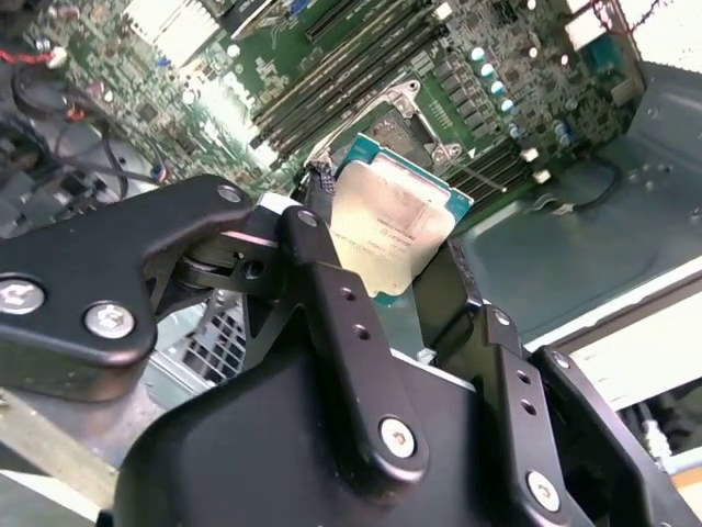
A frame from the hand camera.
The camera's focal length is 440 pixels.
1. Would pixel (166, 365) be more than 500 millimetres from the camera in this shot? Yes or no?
no
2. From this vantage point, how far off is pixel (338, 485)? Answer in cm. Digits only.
6.2
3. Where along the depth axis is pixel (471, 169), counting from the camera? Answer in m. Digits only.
0.328
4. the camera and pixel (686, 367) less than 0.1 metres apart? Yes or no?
no
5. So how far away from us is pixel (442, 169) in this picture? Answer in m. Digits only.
0.329
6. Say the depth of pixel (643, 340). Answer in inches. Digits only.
8.5
